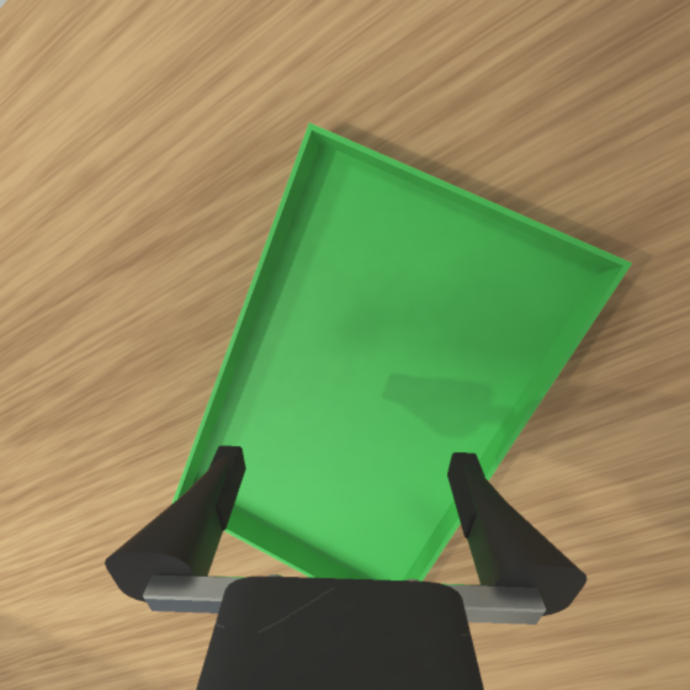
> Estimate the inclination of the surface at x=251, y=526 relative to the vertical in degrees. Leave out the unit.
1
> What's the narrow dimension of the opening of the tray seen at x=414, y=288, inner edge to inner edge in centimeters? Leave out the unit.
15.3
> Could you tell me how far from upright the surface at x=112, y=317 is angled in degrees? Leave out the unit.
90
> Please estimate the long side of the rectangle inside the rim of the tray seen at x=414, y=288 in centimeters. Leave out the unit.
22.9
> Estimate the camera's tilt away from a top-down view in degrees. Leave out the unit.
15
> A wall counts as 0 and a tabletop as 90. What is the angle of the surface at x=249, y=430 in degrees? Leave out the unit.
90
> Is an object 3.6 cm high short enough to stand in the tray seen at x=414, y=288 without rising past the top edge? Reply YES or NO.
NO
